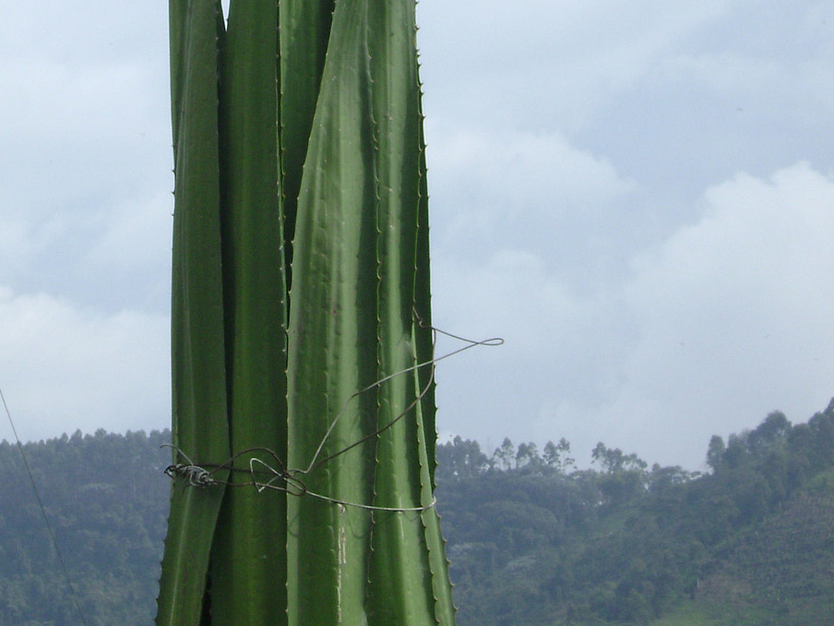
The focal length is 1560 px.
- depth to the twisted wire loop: 1.74 metres.
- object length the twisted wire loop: 0.40 metres.
